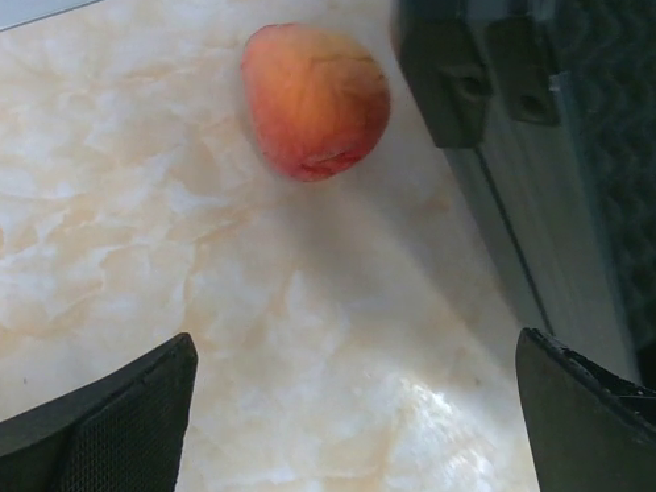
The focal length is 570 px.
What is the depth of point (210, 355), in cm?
24.8
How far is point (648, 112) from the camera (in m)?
0.191
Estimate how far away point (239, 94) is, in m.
0.274
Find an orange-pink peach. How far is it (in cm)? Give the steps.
Pixel: (314, 78)
Endpoints: (302, 25), (335, 174)
Apparent size = √((335 − 302)² + (174 − 25)²) = 153 px
Real size ≈ 6.2 cm
Depth = focal length × real size ÷ apparent size = 570 × 6.2 ÷ 153 = 23.1 cm
